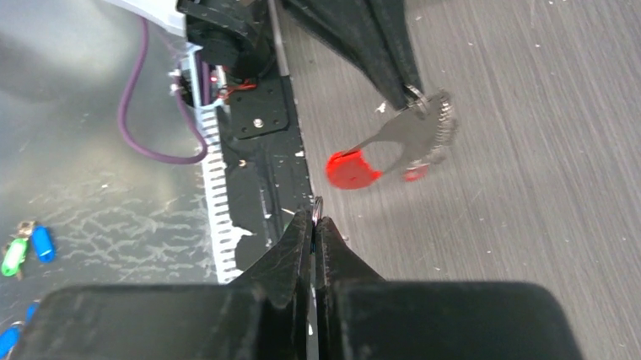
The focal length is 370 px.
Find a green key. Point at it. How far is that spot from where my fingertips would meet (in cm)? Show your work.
Where the fingertips would meet: at (313, 222), depth: about 14.9 cm
Green key: at (16, 251), depth: about 46.1 cm
Ahead = object depth - fingertip depth = 46.1 - 14.9 = 31.2 cm
Right of the fingertips: about -38.7 cm
Down from the fingertips: about 7.6 cm
Total distance = sqrt(ahead^2 + right^2 + down^2) = sqrt(31.2^2 + (-38.7)^2 + 7.6^2) = 50.3 cm
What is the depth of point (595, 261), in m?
0.366
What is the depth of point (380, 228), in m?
0.405
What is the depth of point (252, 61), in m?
0.406
